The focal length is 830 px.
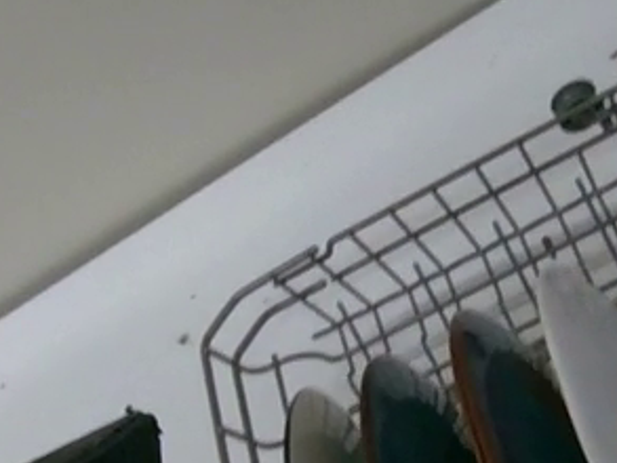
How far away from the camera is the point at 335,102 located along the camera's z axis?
78.1cm

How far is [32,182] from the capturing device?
2.526 ft

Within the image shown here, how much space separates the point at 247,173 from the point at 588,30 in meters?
0.329

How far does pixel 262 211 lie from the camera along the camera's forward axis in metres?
0.764

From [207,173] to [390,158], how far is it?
0.191m

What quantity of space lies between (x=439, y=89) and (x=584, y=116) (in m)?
0.253

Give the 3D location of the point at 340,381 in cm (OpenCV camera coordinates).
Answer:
(2.5, 11.6, 63.5)

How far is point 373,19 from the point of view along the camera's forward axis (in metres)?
0.725

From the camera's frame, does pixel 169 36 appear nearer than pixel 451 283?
No

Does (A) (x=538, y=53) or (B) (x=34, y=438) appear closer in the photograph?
(A) (x=538, y=53)

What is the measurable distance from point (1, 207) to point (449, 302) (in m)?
0.434

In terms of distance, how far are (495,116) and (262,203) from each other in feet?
0.739

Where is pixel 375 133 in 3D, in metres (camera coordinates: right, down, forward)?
(0.061, -0.084, 0.737)

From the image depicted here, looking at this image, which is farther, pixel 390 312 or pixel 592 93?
pixel 390 312

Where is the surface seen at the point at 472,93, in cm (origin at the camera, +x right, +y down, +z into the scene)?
(13.9, -11.6, 70.1)

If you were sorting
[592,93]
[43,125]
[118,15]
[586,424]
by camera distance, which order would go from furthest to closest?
[43,125]
[118,15]
[592,93]
[586,424]

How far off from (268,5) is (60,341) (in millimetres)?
377

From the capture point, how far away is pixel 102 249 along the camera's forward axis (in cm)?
85.4

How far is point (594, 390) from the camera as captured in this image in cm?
28.2

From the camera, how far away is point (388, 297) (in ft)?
1.949

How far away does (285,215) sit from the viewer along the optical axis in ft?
2.453

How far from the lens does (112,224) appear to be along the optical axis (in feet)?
2.733

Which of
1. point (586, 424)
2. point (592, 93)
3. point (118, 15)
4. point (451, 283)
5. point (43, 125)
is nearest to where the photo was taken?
point (586, 424)
